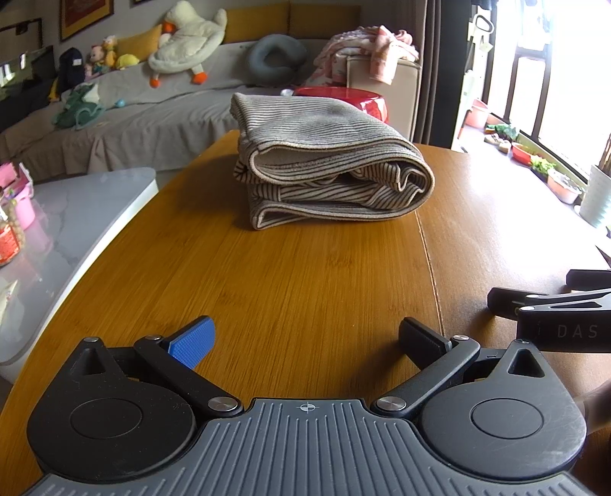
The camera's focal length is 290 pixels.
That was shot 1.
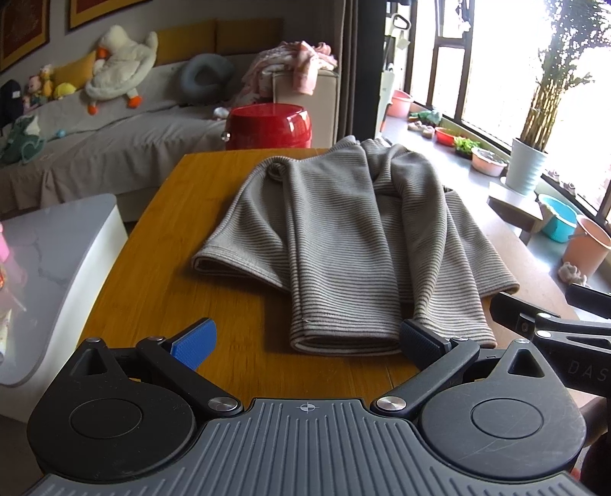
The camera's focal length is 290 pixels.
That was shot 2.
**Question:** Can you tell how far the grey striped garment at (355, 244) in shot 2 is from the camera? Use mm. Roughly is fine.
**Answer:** roughly 286 mm

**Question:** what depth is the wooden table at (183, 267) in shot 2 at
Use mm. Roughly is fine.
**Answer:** roughly 268 mm

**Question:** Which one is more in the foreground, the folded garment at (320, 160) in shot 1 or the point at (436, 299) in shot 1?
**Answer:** the point at (436, 299) in shot 1

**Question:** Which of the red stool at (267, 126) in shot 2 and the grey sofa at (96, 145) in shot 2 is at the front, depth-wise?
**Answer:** the red stool

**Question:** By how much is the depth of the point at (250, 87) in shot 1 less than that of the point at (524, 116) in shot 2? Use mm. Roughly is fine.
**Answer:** 422 mm

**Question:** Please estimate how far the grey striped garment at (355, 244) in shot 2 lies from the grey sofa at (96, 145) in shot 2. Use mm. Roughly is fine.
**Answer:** roughly 1234 mm

